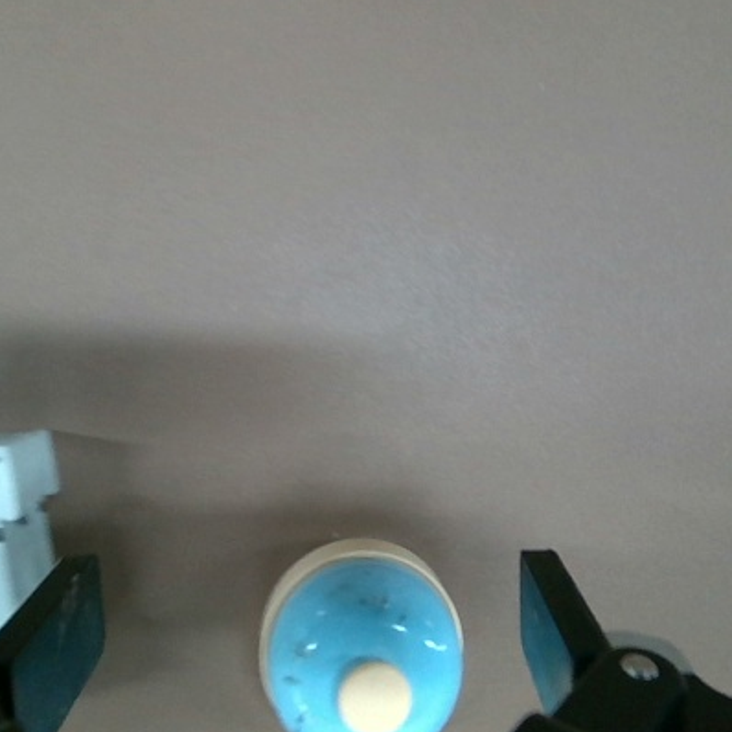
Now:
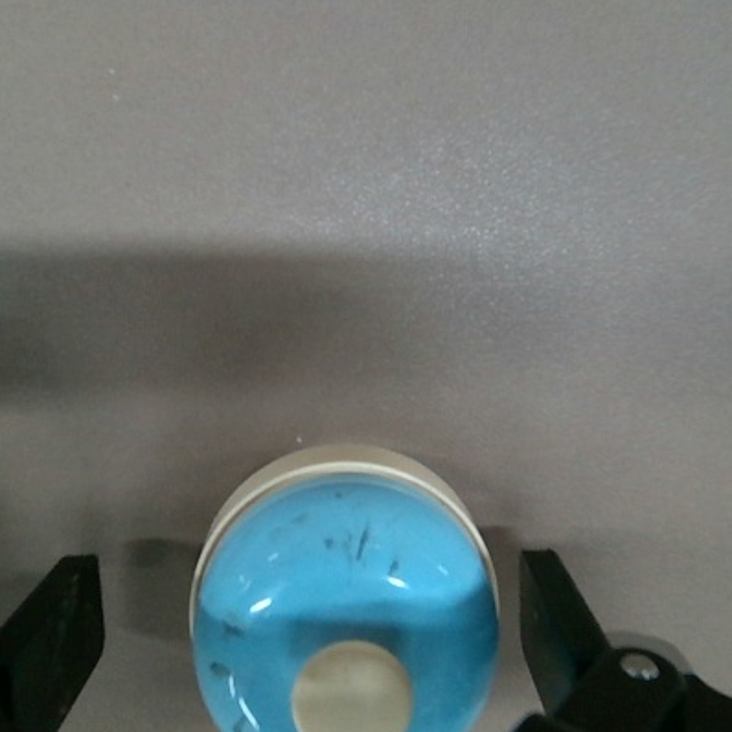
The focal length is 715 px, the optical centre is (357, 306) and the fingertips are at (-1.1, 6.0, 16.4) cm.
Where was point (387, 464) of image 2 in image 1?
[396, 554]
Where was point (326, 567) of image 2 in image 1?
[358, 618]
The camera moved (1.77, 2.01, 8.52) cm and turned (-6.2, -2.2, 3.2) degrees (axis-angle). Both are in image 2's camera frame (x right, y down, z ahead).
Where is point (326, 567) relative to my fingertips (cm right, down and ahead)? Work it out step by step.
In image 1: (358, 618)
Lens distortion: small
Corrected for the turn = (358, 618) rotated by (6.2, 2.2, -3.2) degrees = (400, 529)
Parallax in x = 400 - 326 = 74 px
Pixels from centre = 400 - 357 = 43 px
Depth = (focal length × move right - pixels from centre × move ahead) / parallax = (715 × 1.77 - 43 × 8.52) / 74 = (1265.55 - 366.36) / 74 = 899.19 / 74 = 12.2 cm
Right of the camera = (x - centre x) × depth / focal length = (326 - 357) × 12.2 / 715 = -0.5 cm
Down from the camera = (y - centre y) × depth / focal length = (567 - 306) × 12.2 / 715 = 4.5 cm
From the fingertips = (right, down, depth) - fingertips = (-0.5, 4.5, 12.2) - (-1.1, 6.0, 16.4) = (0.6, -1.5, -4.2) cm
If I closed now, would that point be between the fingertips? no
